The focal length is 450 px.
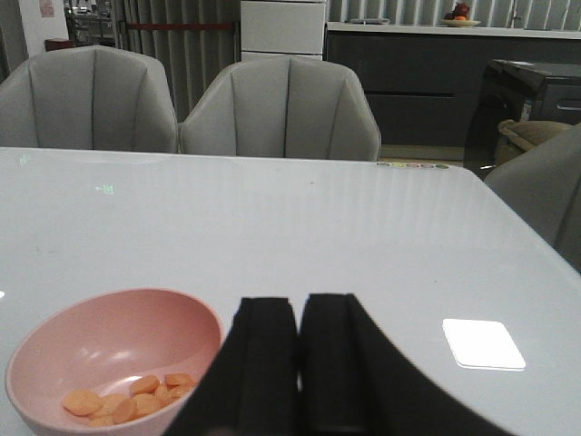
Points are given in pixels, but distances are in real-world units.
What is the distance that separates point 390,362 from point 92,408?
0.30 metres

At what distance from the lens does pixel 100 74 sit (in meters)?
1.15

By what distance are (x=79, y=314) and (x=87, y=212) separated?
323mm

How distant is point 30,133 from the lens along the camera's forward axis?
3.669 feet

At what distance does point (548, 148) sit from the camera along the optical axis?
2.502 ft

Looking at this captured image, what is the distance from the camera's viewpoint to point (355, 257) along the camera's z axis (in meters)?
0.54

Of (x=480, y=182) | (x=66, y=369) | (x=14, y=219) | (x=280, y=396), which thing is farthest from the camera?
(x=480, y=182)

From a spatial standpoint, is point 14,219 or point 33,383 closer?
point 33,383

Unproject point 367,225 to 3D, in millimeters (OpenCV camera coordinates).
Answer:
(110, 25, 619)

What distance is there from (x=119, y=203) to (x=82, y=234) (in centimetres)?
10.5

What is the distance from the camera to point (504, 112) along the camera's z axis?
1.80 meters

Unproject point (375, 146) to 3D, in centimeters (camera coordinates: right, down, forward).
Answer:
(20.1, -13.9, 102.5)

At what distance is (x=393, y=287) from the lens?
0.48 m

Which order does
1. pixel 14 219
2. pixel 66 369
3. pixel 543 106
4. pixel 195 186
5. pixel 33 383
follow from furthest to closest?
1. pixel 543 106
2. pixel 195 186
3. pixel 14 219
4. pixel 66 369
5. pixel 33 383

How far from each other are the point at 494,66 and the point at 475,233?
1691 millimetres

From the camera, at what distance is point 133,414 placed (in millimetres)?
301

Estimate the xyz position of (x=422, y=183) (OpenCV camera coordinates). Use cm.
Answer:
(23.4, -4.2, 77.7)

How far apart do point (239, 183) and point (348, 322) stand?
656 mm

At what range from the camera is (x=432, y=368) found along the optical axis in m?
0.37

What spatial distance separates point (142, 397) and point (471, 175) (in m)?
0.70

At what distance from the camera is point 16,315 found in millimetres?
419

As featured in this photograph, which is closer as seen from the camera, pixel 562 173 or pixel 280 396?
pixel 280 396
